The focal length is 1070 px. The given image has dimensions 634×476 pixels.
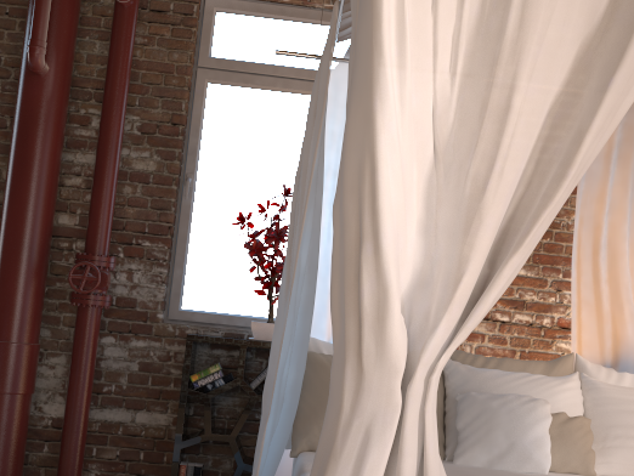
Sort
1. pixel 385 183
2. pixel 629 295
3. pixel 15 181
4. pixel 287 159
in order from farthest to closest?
pixel 287 159 > pixel 15 181 > pixel 629 295 > pixel 385 183

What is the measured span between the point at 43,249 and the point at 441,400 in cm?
232

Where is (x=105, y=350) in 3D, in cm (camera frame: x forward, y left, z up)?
(570, 111, -59)

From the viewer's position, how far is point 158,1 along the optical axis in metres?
5.84

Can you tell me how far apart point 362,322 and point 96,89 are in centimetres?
389

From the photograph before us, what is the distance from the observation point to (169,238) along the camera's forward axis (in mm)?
5756

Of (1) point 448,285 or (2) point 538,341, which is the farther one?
(2) point 538,341

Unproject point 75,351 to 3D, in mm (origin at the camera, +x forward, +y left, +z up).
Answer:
(5460, 1205, -573)

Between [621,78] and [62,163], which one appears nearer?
[621,78]

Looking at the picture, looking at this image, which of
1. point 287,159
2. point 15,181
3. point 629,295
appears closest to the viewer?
point 629,295

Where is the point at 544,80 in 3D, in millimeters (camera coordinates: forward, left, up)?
(2295, -491, 339)

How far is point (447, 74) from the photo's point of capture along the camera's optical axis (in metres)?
2.34

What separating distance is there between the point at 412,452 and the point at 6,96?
4.17m

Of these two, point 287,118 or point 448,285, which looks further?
point 287,118

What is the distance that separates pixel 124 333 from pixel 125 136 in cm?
104

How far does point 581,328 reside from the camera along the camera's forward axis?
178 inches

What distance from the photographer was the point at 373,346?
2.24 metres

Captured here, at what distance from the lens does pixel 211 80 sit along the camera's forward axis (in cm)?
590

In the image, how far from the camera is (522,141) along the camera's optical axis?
89.8 inches

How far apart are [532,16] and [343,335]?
2.61 ft

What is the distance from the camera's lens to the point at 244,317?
229 inches

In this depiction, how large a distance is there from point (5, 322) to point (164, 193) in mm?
1048

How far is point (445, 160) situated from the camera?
92.1 inches
